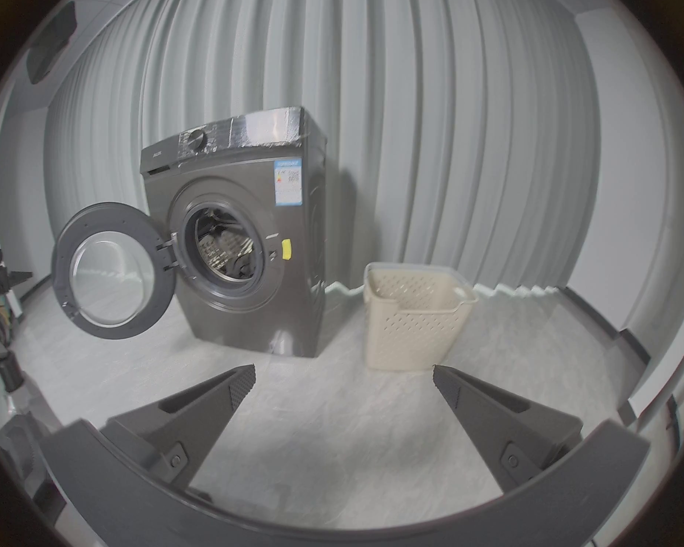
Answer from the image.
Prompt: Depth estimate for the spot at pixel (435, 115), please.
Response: The depth is 73 centimetres.

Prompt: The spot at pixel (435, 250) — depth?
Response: Close to 110 centimetres.

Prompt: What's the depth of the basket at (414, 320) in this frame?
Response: Roughly 58 centimetres.

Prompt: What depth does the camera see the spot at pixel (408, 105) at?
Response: Approximately 71 centimetres.

